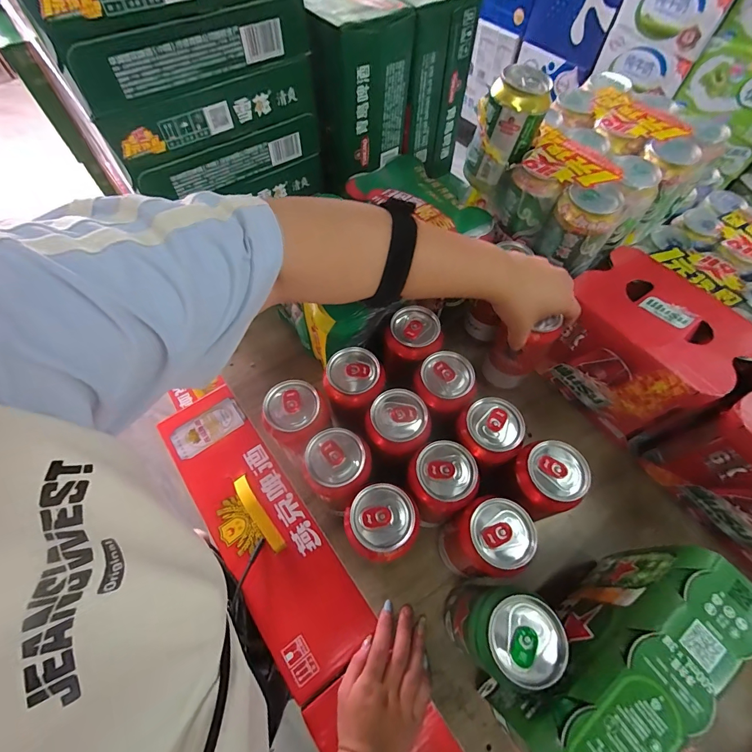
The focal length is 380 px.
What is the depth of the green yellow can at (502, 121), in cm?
43.0
